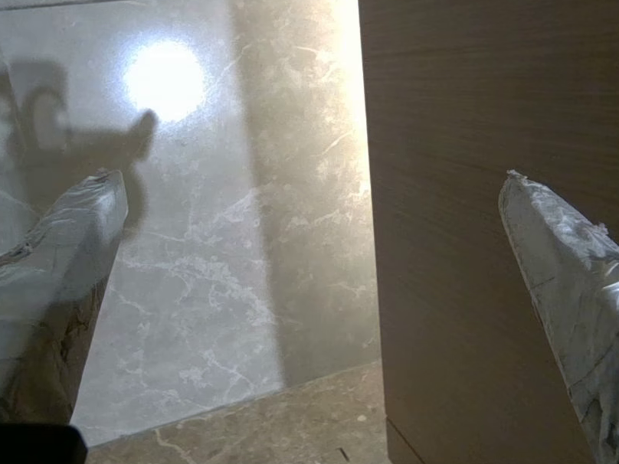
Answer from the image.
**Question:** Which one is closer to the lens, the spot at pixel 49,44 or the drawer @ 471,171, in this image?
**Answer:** the drawer @ 471,171

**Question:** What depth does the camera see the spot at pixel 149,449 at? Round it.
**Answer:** 67 centimeters

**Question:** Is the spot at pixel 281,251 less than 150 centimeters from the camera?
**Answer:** yes

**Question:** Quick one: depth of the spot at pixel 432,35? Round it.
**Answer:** 35 centimeters

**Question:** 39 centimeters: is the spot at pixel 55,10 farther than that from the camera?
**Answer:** yes

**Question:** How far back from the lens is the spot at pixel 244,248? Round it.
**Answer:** 67 centimeters

